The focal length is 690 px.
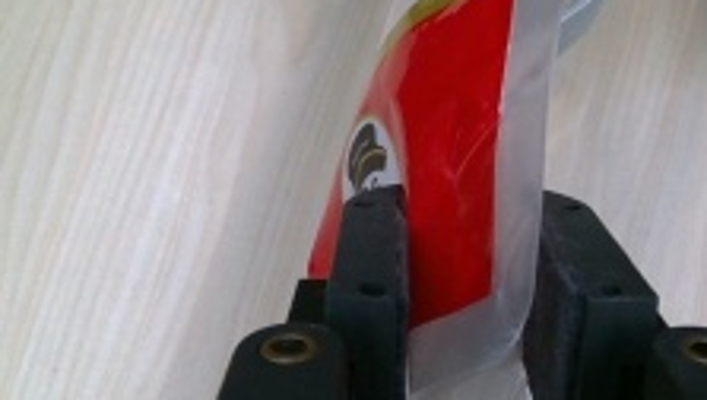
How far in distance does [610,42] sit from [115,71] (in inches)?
10.32

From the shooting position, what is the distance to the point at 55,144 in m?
0.366

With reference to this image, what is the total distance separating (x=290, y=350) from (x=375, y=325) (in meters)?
0.011

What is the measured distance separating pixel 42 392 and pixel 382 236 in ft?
0.952

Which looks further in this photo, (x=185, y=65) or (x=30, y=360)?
(x=185, y=65)

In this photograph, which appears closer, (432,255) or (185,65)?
(432,255)

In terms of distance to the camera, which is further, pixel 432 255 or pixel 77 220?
pixel 77 220

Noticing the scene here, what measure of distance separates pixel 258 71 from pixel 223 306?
0.406 ft

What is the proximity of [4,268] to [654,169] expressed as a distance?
32.9 centimetres

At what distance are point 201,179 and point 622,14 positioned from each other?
0.242 m

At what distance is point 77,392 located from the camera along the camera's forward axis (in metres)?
0.331

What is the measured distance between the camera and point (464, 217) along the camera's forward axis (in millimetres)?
98

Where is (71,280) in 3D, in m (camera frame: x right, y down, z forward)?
(-0.136, 0.040, 0.346)

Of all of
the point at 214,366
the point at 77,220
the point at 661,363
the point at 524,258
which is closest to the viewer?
the point at 661,363

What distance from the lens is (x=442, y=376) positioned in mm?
97

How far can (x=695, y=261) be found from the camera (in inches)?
13.04

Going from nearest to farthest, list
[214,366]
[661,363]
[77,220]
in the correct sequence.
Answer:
[661,363]
[214,366]
[77,220]

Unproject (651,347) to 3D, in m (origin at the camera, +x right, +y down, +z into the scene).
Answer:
(0.034, 0.017, 0.075)

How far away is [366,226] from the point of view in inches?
3.99

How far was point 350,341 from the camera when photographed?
83mm

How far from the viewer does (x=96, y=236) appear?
35.1 cm

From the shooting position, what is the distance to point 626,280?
83 millimetres

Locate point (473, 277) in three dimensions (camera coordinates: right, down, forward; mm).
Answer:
(17, 11, 95)
